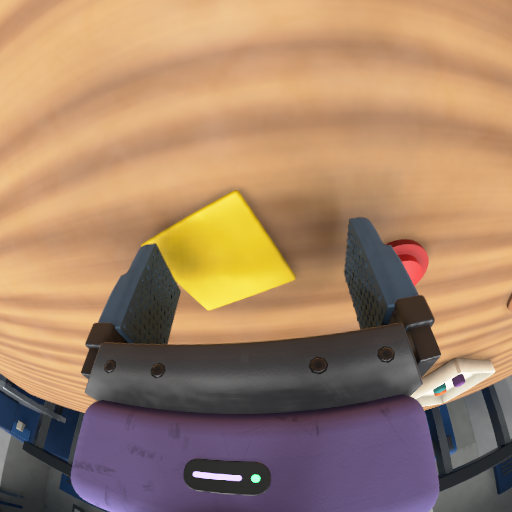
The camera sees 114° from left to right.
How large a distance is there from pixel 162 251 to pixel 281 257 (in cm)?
7.0

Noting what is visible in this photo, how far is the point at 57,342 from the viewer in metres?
0.256

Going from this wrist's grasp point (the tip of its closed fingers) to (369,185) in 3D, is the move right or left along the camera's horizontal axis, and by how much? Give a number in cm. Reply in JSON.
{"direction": "right", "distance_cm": 5.9}

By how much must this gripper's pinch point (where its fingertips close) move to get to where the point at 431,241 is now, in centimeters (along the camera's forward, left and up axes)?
(0.9, -11.5, 1.1)

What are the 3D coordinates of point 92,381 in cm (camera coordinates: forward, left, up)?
(6.1, 5.0, -3.9)

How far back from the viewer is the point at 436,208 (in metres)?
0.124

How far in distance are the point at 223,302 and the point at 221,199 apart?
0.079 metres

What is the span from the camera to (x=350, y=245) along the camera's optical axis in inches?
4.50

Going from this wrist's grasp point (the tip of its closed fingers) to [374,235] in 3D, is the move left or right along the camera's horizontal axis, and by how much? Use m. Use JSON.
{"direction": "right", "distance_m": 0.051}

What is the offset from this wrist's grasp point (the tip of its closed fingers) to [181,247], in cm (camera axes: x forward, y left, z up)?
(1.1, 4.2, 0.7)

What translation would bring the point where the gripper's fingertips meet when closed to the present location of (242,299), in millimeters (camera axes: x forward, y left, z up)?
(46, 9, -29)

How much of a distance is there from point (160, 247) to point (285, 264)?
7.4 centimetres

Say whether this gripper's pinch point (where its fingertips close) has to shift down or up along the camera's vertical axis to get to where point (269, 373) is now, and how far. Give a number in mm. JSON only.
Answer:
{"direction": "down", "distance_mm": 27}

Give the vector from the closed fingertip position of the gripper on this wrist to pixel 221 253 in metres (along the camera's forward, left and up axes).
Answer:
(0.013, 0.019, 0.003)

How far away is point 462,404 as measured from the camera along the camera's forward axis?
2950 millimetres

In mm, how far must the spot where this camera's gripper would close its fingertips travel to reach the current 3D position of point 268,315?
73

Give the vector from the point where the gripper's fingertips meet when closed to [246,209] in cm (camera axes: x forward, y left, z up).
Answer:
(-0.6, 0.4, 2.5)

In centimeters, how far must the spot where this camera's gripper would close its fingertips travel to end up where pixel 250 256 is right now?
1.5

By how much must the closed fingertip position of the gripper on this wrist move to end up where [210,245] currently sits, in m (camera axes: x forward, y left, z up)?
(0.010, 0.024, 0.007)

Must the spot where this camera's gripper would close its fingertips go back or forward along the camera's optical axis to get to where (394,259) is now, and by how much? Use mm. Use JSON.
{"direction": "back", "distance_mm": 43}
